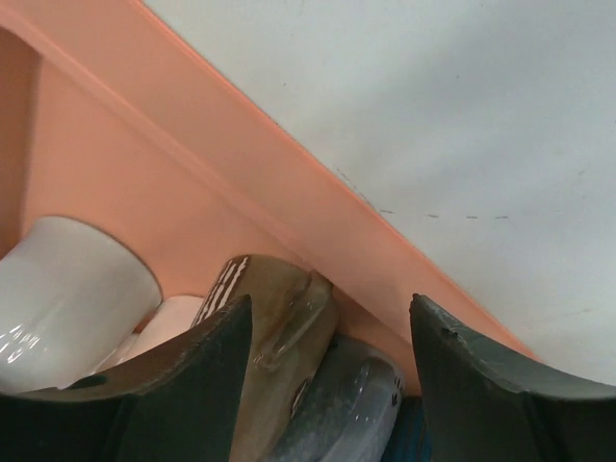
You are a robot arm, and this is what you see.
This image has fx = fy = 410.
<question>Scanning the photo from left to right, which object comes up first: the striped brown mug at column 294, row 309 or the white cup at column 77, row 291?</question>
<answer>the white cup</answer>
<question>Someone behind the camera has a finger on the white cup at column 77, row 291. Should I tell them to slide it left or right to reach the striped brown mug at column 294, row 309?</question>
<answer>right</answer>
